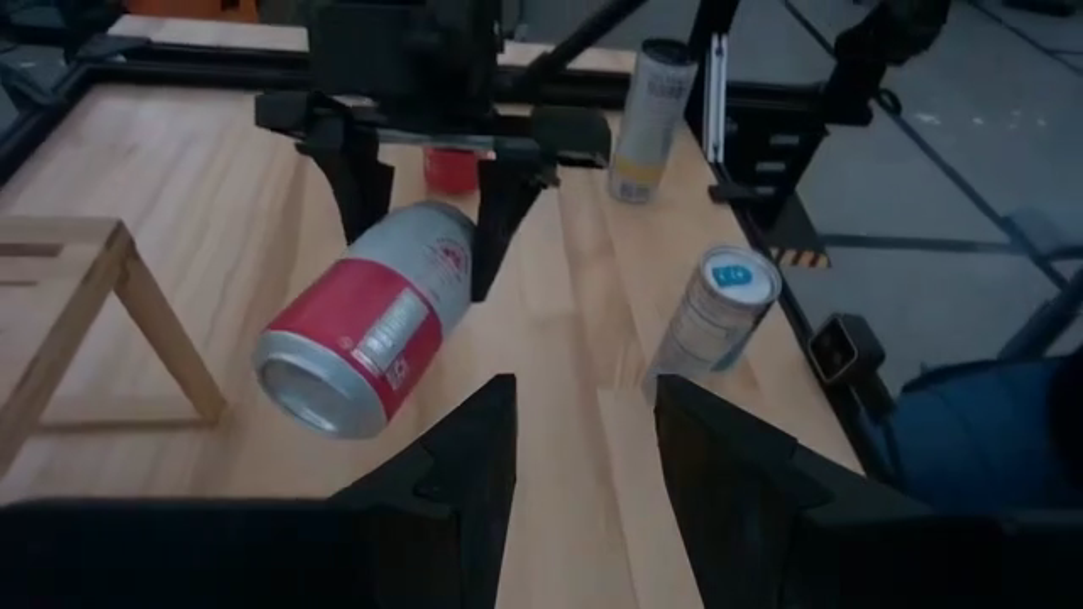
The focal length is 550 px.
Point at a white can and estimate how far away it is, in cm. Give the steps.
Pixel: (735, 285)
Endpoints: (680, 303), (751, 336)
Apparent size = √((751 - 680)² + (336 - 303)²) = 78 px
Physical size ≈ 4.9 cm
Distance from the camera = focal length × physical size / apparent size = 550 × 4.9 / 78 = 34.6 cm
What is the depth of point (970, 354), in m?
1.804
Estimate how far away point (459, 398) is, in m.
0.417
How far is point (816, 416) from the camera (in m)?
0.444
